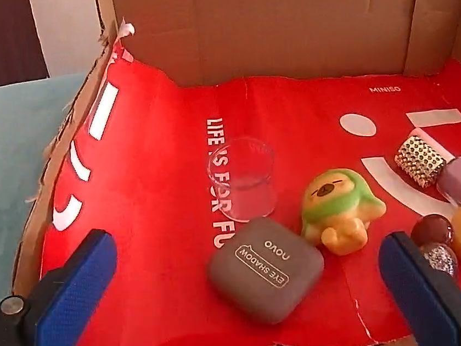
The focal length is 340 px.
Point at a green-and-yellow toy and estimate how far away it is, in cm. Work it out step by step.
Position in the image: (339, 210)
Edges: (317, 245), (361, 175)
Span in the image = √((361 − 317)² + (245 − 175)²) = 83 px
Actual span ≈ 4.3 cm
Distance = focal length × actual span / span in the image = 340 × 4.3 / 83 = 17.6 cm
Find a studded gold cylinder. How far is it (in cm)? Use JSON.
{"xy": [419, 163], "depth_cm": 20.9}
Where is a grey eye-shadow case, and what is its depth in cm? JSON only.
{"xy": [265, 278], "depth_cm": 15.0}
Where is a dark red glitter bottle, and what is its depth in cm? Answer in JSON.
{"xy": [433, 243], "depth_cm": 15.3}
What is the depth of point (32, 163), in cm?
24.5
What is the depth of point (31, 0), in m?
1.044
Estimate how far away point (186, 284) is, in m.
0.164
